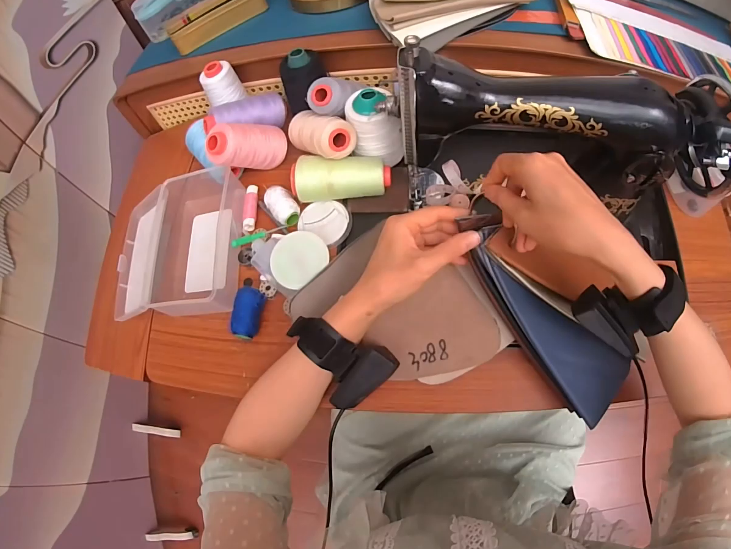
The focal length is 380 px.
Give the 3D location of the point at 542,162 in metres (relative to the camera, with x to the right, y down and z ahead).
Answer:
(0.127, -0.082, 0.241)

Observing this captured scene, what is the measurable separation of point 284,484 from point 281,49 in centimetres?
50.7

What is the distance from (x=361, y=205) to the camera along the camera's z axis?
44.0 centimetres

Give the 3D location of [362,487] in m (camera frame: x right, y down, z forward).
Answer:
(-0.012, 0.332, 0.521)

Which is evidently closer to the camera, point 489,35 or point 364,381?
point 364,381

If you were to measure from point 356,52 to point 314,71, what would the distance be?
0.07 metres

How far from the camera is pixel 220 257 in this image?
16.89 inches

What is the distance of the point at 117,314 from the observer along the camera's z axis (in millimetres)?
429

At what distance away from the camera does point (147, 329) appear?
42.7 centimetres

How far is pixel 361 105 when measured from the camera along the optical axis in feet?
1.23

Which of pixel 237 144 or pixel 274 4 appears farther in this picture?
pixel 274 4

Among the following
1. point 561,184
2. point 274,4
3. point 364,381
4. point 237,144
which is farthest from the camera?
point 274,4

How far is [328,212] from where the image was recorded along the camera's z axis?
0.43 meters

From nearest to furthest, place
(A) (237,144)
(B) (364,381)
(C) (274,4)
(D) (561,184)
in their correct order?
(D) (561,184), (B) (364,381), (A) (237,144), (C) (274,4)

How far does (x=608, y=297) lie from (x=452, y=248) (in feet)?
0.45

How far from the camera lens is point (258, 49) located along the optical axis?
43.7cm

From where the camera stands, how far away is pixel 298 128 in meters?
0.42

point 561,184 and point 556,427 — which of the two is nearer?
point 561,184

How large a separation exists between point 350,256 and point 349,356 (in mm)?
114

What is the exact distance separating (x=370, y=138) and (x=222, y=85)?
0.23 metres

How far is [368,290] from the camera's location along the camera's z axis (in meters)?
0.32

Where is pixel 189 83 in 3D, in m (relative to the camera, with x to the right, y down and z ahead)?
(-0.287, -0.298, 0.495)

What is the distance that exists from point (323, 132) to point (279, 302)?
19.0 cm
